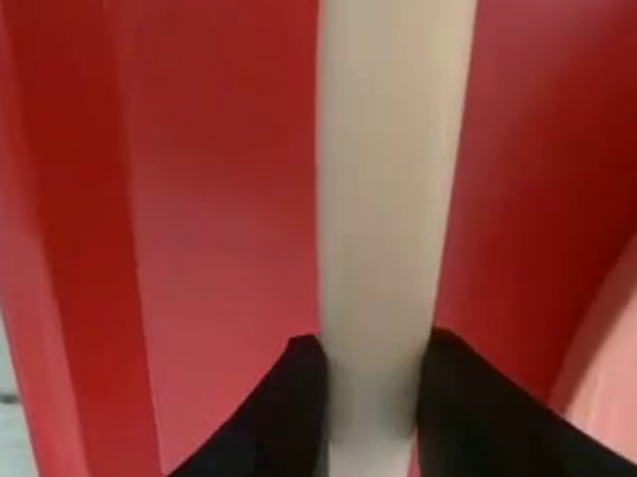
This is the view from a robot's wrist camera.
range to point (369, 364): 9.4cm
distance from camera to point (321, 342): 9.6cm
point (278, 50) distance to camera: 12.3cm
point (377, 280) → point (474, 151) length: 5.7cm
farther item, point (474, 151) vs point (412, 89): Point (474, 151)
camera-to-point (145, 151) distance: 12.8cm
range to point (377, 280): 8.9cm
